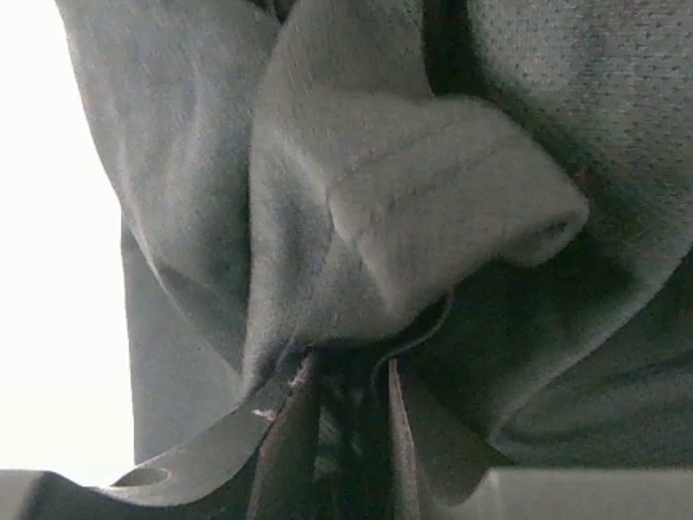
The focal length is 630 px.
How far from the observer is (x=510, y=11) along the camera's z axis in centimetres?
11.1

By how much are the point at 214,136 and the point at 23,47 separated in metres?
0.089

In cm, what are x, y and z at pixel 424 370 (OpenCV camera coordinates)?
(1.6, 2.3, 12.8)

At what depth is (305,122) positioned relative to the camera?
0.384 ft

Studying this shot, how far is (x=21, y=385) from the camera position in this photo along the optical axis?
0.776 ft

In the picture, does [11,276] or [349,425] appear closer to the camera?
[349,425]

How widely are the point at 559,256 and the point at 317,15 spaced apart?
66 mm

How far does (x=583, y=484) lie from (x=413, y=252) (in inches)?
3.00

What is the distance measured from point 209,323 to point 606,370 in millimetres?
94

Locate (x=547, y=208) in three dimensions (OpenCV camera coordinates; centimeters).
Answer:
(3.6, -0.9, 10.9)

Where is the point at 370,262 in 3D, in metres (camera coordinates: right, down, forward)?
(0.004, 0.000, 0.110)

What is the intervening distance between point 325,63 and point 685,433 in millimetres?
102

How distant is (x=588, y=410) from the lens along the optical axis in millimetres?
127

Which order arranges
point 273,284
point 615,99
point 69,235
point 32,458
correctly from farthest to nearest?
point 32,458
point 69,235
point 273,284
point 615,99

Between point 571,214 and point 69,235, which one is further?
point 69,235

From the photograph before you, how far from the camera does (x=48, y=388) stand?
0.229 m

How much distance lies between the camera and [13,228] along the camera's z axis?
21.3 cm

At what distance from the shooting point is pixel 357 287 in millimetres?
116

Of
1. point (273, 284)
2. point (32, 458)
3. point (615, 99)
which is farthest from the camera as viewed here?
point (32, 458)

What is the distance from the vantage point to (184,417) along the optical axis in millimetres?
196

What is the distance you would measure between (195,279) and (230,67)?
5.0cm

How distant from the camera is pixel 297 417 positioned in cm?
11.2
